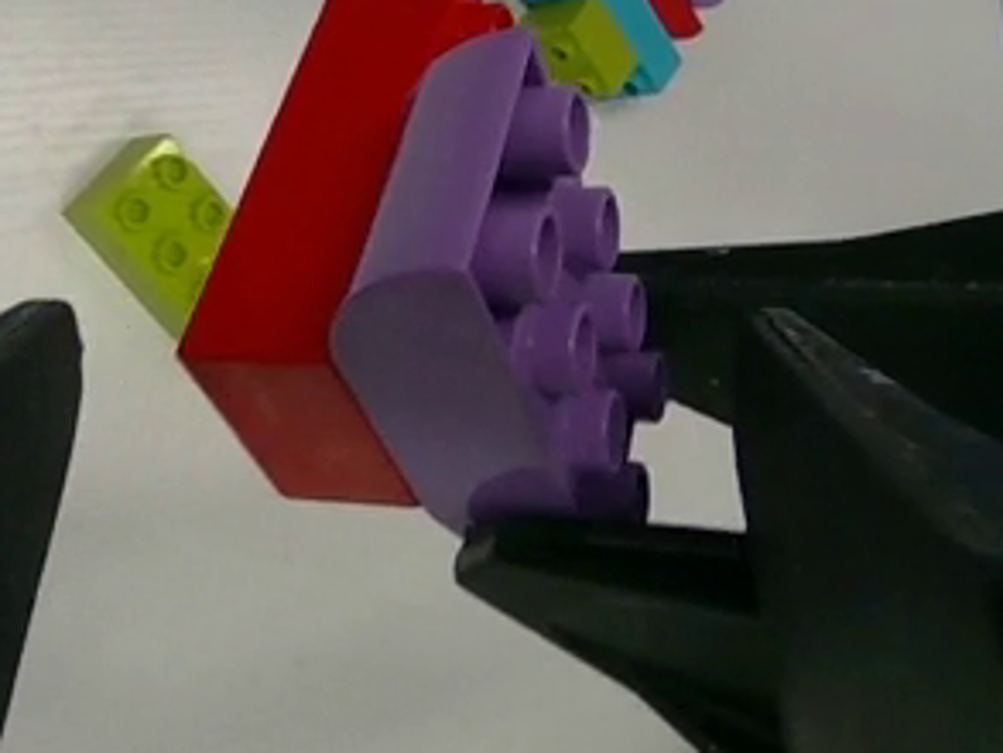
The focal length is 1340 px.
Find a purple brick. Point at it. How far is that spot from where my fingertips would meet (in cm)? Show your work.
Where the fingertips would meet: at (395, 334), depth ≈ 14.9 cm
Purple brick: at (484, 340), depth ≈ 12.5 cm
Forward = object depth − fingertip depth = 12.5 − 14.9 = -2.4 cm
Right of the fingertips ≈ 0.9 cm
Down from the fingertips ≈ -0.2 cm
Distance = √(forward² + right² + down²) = √((-2.4)² + 0.9² + (-0.2)²) = 2.6 cm
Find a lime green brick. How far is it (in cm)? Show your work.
Location: (152, 210)
Opposite edges: (114, 273), (211, 186)
Apparent size = √((211 − 114)² + (273 − 186)²) = 130 px
Real size ≈ 3.5 cm
Distance = focal length × real size / apparent size = 1340 × 3.5 / 130 = 36.1 cm
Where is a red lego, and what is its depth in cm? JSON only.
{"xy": [258, 340], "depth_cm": 13.8}
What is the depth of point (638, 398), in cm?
16.2
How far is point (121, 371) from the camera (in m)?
0.37
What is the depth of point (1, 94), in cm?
35.0
